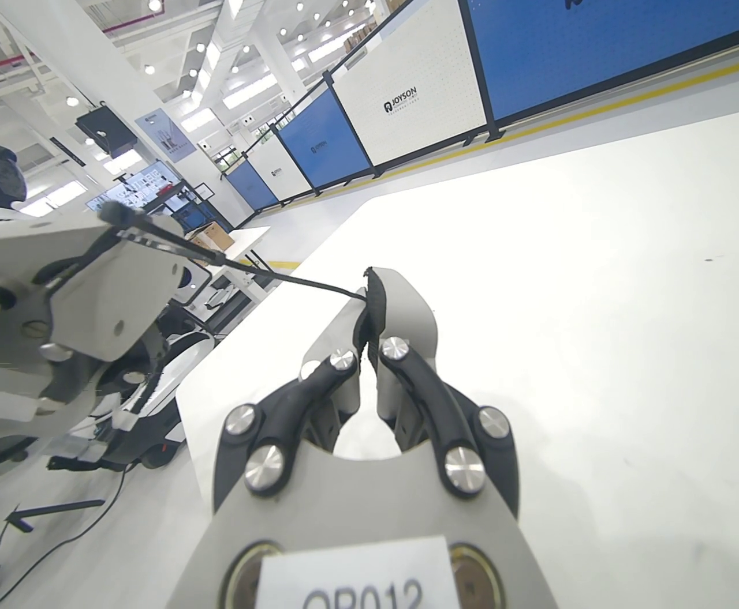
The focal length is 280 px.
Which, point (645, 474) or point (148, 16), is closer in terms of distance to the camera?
point (645, 474)

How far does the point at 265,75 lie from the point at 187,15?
126.0cm

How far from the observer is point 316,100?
2716 mm

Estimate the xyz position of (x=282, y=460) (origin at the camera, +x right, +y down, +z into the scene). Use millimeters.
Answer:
(-21, 38, 58)

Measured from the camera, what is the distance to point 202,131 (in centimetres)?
461.1

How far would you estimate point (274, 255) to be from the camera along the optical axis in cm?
285.9

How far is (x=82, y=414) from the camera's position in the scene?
0.11 m

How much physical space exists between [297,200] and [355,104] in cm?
181.3

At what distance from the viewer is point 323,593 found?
1.64 inches

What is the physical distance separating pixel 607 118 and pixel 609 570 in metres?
2.10

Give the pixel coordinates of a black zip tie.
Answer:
(260, 272)

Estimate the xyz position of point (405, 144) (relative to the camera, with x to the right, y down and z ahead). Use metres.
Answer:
(0.302, -1.412, 2.523)

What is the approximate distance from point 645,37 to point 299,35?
546.8 centimetres

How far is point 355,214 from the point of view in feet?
2.03

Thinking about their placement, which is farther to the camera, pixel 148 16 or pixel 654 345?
pixel 148 16

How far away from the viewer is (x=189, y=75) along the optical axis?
4568 millimetres

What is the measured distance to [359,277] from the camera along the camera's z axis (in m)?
0.41

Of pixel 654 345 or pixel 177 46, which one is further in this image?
pixel 177 46
